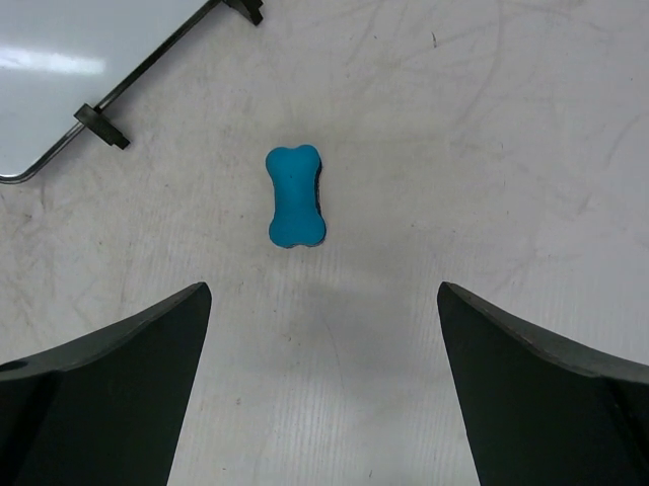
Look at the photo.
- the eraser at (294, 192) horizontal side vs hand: left
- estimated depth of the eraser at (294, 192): 28 centimeters
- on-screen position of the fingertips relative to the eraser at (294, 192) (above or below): below
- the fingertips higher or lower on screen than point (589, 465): higher
